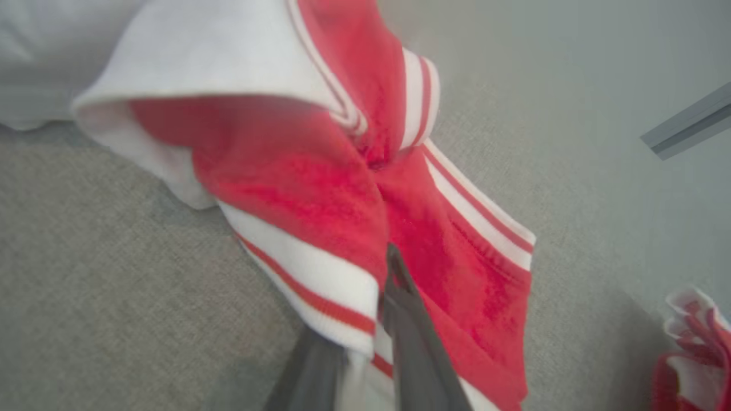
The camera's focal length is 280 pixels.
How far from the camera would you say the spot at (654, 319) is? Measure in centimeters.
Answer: Roughly 14.9 cm from the viewpoint.
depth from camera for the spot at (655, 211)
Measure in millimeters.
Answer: The depth is 190 mm.
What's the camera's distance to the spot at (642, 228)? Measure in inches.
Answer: Close to 6.9 in.
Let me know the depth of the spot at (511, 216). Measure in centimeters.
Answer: Approximately 14.4 cm.
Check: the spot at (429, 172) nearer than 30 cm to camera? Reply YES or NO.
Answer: YES
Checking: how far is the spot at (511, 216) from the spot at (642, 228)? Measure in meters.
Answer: About 0.109 m apart.
